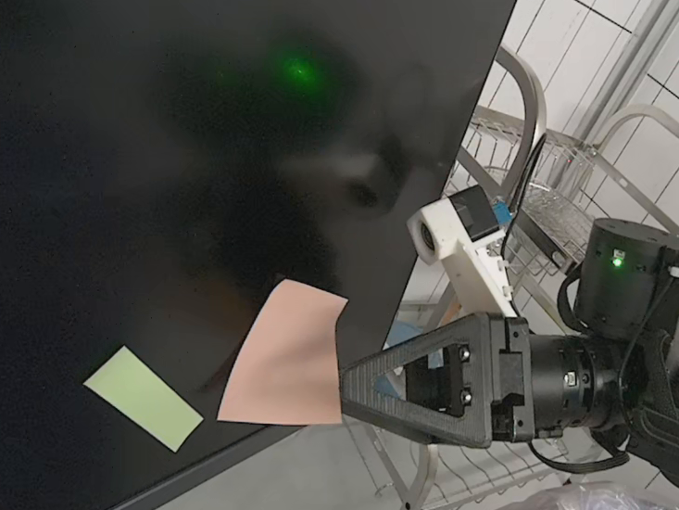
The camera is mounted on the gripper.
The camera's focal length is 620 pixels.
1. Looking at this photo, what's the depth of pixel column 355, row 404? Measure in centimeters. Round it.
approx. 29cm
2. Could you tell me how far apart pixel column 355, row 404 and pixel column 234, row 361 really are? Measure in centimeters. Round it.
approx. 6cm
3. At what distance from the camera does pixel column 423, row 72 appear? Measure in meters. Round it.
approx. 0.31m
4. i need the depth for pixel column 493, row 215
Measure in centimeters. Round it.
approx. 36cm
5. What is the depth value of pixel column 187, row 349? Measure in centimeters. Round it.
approx. 29cm
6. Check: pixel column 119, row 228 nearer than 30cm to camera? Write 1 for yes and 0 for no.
1
